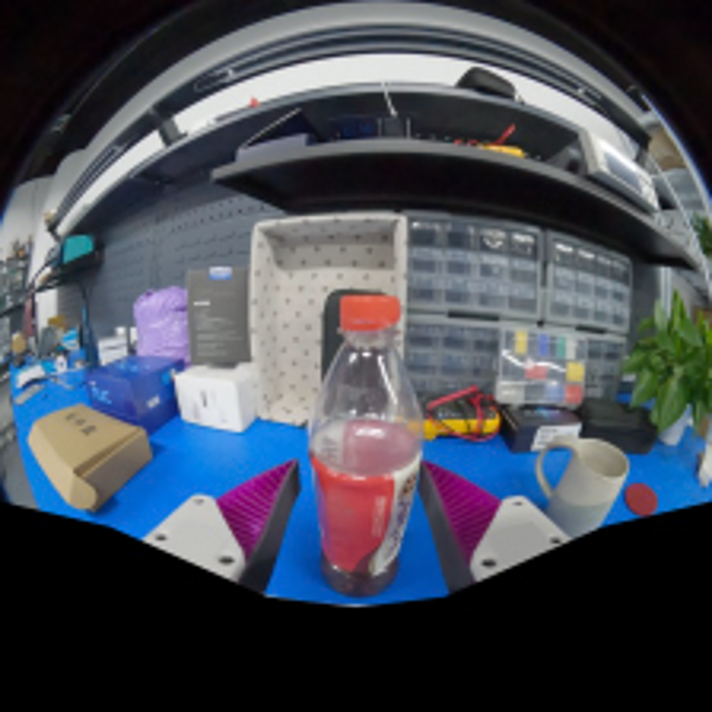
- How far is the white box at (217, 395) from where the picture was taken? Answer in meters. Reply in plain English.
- Measured from the camera, the white box at (217, 395) is 0.424 meters away.
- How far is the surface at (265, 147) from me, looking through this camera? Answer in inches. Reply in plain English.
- The estimated depth of the surface at (265, 147) from the camera is 14.8 inches.
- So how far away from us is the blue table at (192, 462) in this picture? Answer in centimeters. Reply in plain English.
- The blue table at (192, 462) is at a depth of 32.9 centimeters.
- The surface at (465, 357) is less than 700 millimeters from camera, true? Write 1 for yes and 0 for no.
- 1
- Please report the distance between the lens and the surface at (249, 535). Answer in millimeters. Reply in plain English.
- The z-distance from the camera to the surface at (249, 535) is 76 millimeters.
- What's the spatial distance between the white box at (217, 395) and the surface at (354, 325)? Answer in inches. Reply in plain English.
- The segment joining the white box at (217, 395) and the surface at (354, 325) has a length of 15.6 inches.
